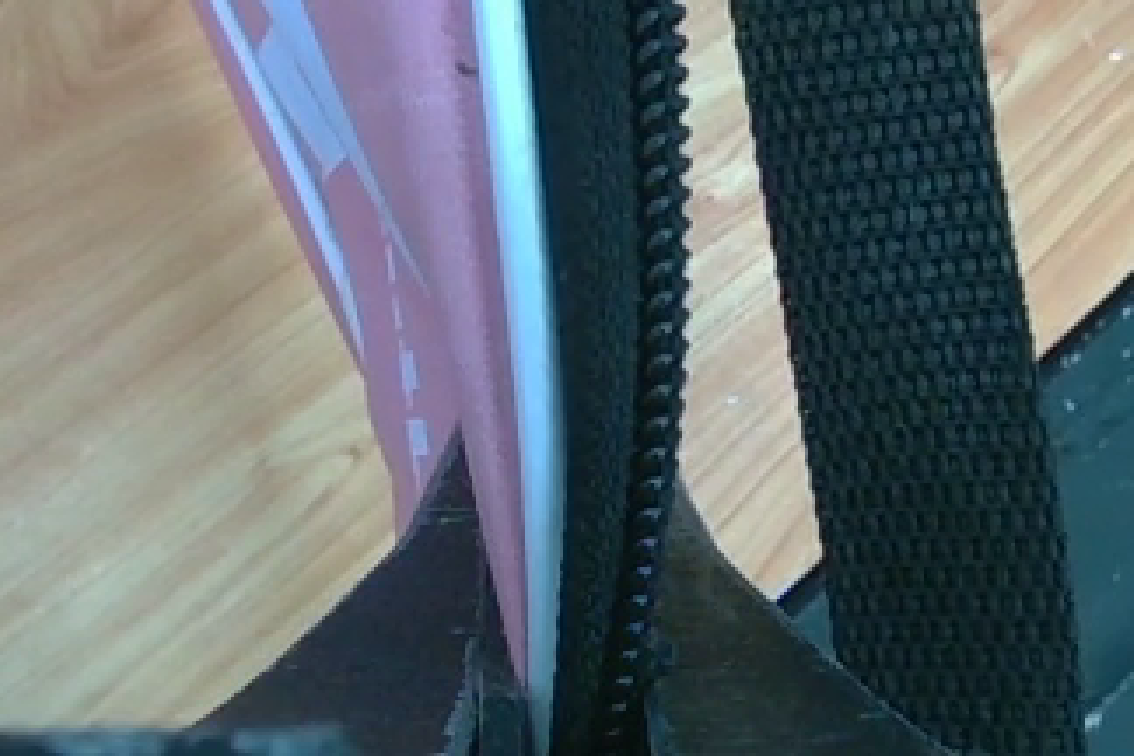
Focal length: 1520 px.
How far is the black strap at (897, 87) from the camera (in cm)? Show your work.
Physical span ≈ 1.7 cm
Edge pixels: (749, 110), (981, 75)
Apparent span = √((981 − 749)² + (110 − 75)²) = 235 px
Depth = focal length × physical span ÷ apparent span = 1520 × 1.7 ÷ 235 = 11.0 cm
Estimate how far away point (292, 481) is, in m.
0.295
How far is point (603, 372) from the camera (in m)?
0.091
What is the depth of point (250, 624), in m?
0.292
